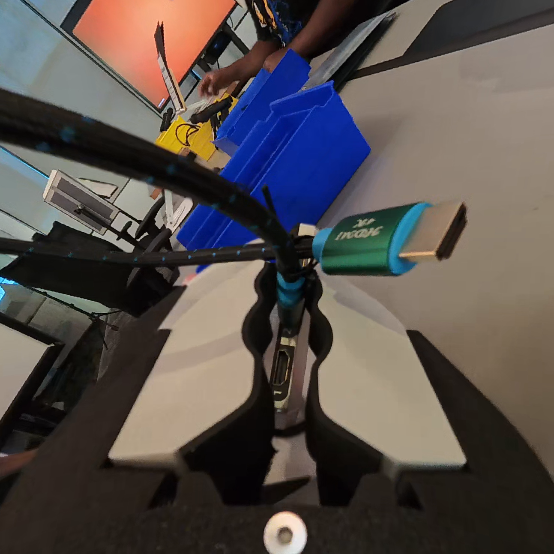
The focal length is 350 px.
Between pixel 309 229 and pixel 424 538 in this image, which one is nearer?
pixel 424 538

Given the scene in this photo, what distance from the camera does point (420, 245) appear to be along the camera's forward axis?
72 millimetres

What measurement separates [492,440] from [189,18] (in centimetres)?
411.8

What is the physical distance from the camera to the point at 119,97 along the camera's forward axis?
14.947ft

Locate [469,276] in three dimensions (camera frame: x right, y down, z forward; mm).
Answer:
(148, 0, 259)

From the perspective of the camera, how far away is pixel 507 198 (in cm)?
27.2

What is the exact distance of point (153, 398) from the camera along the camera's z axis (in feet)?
0.240

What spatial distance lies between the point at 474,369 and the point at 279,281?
0.571 ft

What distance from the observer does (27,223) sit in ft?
15.613

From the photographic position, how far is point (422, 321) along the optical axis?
0.268 metres

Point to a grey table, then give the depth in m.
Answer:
[546, 331], 0.199 m

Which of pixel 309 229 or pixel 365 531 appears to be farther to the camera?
pixel 309 229

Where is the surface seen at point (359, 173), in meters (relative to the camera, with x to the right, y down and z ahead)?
(0.112, -0.138, 0.469)

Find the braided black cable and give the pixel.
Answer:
(79, 139)

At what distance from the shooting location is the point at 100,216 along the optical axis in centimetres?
186.7

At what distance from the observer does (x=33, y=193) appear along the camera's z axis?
468.1 centimetres

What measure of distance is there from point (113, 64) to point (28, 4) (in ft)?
5.638
